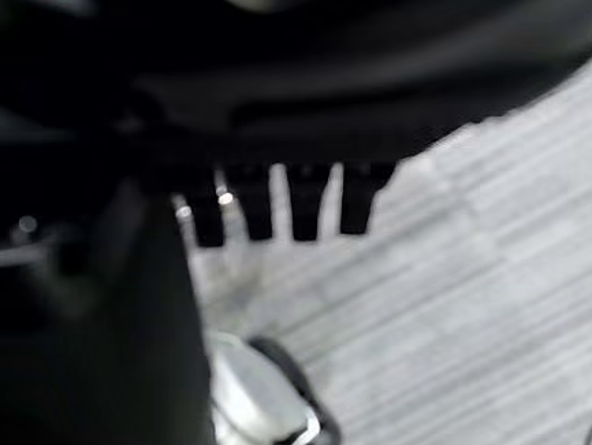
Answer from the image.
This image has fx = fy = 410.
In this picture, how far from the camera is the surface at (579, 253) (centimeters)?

55.3 cm.

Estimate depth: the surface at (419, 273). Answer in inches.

22.9 in.

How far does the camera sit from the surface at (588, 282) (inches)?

21.4 in.

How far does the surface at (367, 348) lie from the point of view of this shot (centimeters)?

56.6 cm.

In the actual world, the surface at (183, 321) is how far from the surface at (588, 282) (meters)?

0.601 m.

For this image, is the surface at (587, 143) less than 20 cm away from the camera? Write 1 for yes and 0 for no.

0

